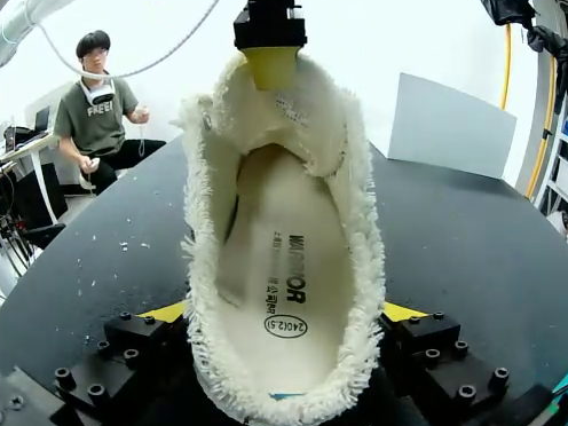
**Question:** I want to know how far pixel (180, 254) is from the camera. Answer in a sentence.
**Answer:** The range from the camera to pixel (180, 254) is 154 millimeters.

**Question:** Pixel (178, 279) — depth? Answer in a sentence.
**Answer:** The depth at pixel (178, 279) is 135 millimeters.

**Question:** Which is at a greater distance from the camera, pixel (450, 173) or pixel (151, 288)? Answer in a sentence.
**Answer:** Between pixel (450, 173) and pixel (151, 288), the object deeper in the scene is pixel (450, 173).

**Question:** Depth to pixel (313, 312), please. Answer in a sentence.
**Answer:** The distance from the camera to pixel (313, 312) is 96 millimeters.

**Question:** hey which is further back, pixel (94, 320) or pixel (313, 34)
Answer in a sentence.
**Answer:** For pixel (94, 320) versus pixel (313, 34), the deeper object is pixel (313, 34).

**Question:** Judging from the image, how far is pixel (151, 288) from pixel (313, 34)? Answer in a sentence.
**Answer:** In the real scene, pixel (151, 288) and pixel (313, 34) are separated by 1569 millimeters, point to point.

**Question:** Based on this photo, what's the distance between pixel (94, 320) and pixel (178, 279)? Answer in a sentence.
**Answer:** From pixel (94, 320) to pixel (178, 279) it is 62 millimeters.

